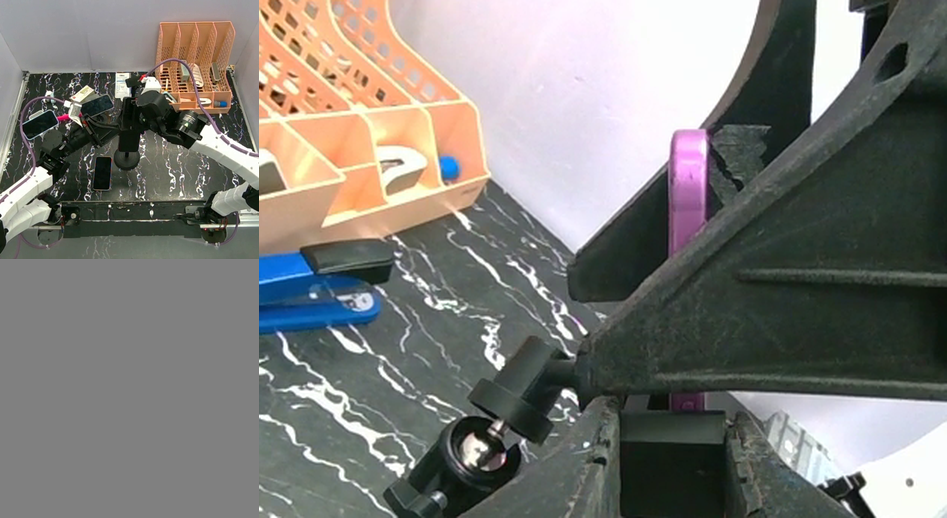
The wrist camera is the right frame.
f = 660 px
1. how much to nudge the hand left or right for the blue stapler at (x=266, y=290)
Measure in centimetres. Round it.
left 27 cm
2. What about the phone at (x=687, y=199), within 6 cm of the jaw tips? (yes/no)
yes
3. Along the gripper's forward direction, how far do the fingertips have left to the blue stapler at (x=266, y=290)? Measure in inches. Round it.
8 in
